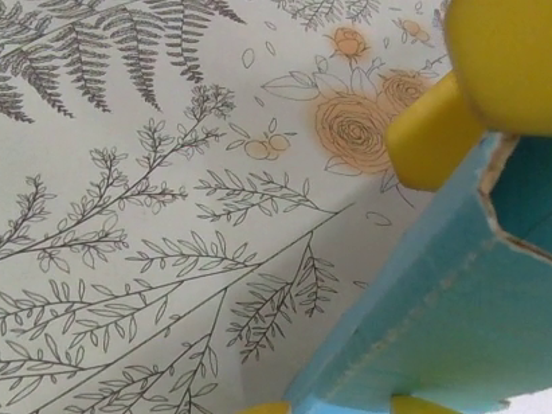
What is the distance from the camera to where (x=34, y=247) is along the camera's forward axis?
0.541 ft

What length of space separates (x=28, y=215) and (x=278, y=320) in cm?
8.5

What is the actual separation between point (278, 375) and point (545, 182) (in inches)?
4.87

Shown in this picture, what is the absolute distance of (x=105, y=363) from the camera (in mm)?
152

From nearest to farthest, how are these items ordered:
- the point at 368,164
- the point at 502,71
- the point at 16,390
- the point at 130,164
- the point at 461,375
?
the point at 502,71 → the point at 461,375 → the point at 16,390 → the point at 130,164 → the point at 368,164

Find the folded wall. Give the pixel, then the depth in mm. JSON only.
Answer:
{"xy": [498, 312], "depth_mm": 61}

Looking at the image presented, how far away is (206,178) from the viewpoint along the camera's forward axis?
194 mm

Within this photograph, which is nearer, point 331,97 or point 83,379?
point 83,379

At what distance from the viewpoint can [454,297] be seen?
0.060m

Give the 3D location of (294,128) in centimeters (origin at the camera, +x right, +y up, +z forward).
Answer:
(0.8, 3.2, 21.8)

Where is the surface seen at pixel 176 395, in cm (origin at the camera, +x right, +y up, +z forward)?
(-2.8, -5.4, 15.1)

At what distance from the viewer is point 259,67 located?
0.232m

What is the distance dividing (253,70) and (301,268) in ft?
0.309

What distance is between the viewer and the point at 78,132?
19.1 cm

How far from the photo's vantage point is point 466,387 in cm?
8.1

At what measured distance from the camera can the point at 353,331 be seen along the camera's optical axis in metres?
0.080

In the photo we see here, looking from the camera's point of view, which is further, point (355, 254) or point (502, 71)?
point (355, 254)

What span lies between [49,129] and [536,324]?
0.566ft
